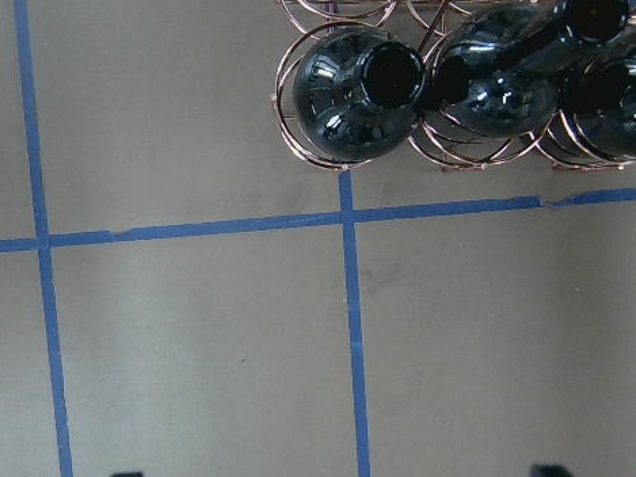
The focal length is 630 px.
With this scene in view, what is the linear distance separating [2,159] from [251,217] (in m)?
0.204

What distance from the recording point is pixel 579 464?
52.7 centimetres

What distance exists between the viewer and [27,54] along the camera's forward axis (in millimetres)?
487

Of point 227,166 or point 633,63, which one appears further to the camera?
point 227,166

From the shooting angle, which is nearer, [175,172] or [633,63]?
[633,63]

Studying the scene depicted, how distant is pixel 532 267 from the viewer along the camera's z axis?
514 millimetres

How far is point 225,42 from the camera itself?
1.618ft

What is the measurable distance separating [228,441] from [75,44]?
1.118 feet

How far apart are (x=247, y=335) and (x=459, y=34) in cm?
27.9

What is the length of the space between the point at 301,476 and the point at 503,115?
33.5 cm

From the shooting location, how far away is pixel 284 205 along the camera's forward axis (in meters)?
0.503

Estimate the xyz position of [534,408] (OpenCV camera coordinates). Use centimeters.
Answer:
(17.7, 13.9, 52.2)

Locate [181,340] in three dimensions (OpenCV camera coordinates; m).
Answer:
(-0.111, 0.083, 0.506)

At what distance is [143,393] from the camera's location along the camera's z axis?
507 mm

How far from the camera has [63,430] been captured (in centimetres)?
50.6

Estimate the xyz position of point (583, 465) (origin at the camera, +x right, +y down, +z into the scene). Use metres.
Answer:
(0.219, 0.187, 0.527)

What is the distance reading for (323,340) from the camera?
0.511 m

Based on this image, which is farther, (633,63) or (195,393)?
(195,393)

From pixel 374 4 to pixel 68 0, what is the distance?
0.783 feet

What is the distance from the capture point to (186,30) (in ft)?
1.612

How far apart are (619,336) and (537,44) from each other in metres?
0.325
